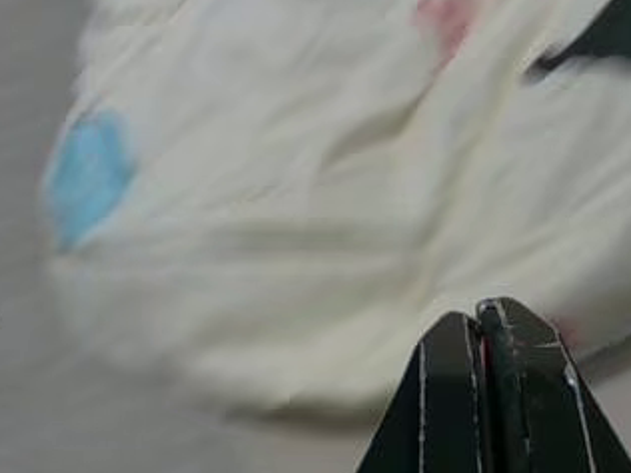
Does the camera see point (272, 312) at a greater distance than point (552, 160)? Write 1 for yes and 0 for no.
1

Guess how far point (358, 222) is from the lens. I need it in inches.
16.3 inches

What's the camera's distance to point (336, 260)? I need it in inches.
16.5 inches

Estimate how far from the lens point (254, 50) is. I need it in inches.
18.7 inches

